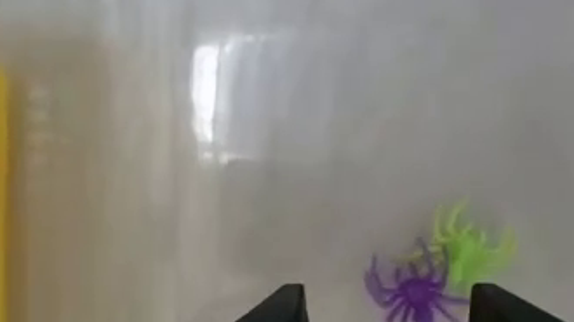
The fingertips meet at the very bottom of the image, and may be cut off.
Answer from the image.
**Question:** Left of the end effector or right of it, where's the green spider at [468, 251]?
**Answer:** Right, judging by the image.

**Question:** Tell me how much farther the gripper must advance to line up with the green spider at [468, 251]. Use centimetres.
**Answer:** Still 4.3 cm.

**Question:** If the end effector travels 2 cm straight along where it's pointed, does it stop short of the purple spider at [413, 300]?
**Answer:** Yes

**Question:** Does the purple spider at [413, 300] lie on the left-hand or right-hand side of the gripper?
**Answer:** Right, I think.

